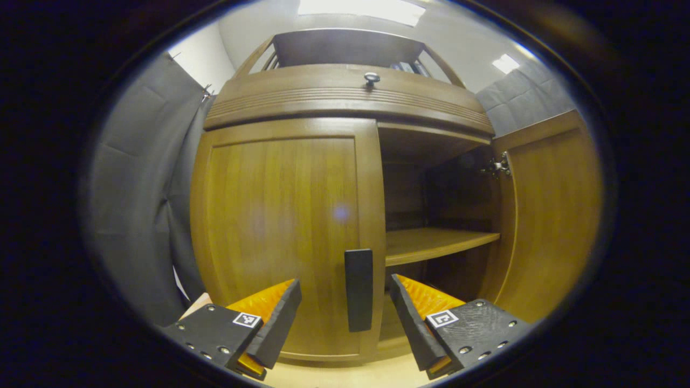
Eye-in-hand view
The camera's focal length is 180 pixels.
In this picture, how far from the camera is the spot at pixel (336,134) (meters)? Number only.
0.148
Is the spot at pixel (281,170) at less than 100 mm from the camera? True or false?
False.
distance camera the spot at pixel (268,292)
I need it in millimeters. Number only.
97
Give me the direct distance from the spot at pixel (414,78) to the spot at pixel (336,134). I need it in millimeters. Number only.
170
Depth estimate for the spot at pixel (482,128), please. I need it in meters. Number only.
0.178
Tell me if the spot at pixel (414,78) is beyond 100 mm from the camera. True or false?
True.
